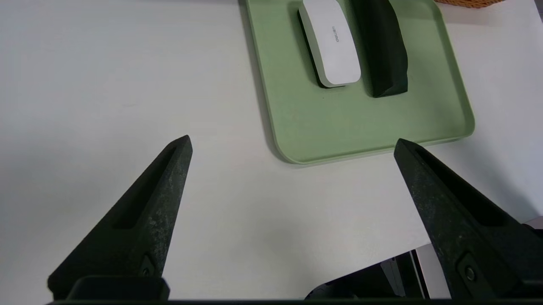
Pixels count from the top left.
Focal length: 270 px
> Does the gap between the lens and the spot at (140,98) exceed 60cm?
No.
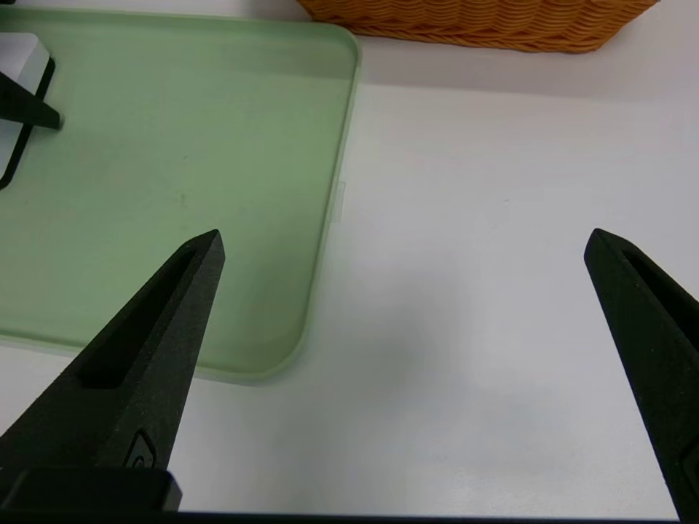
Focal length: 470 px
> Does the gap between the lens and the spot at (363,479) exceed 30cm?
No.
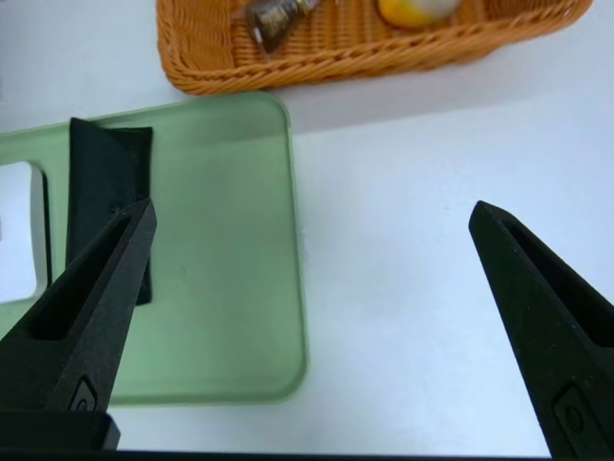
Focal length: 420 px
> Does the gap between the lens and the spot at (258,421) exceed 20cm?
Yes.
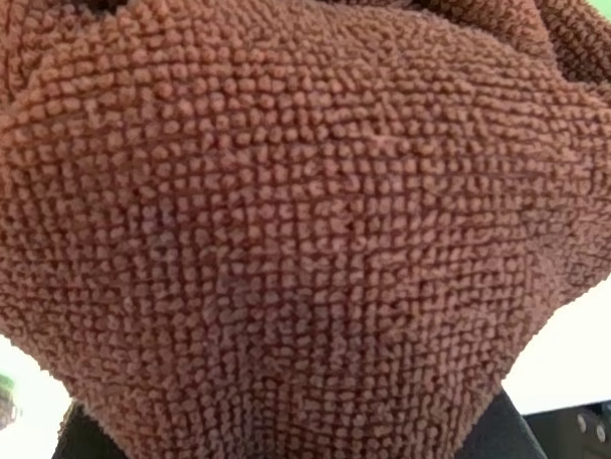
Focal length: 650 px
> Does the gap between the lens and the spot at (131,447) exceed 4cm?
Yes.
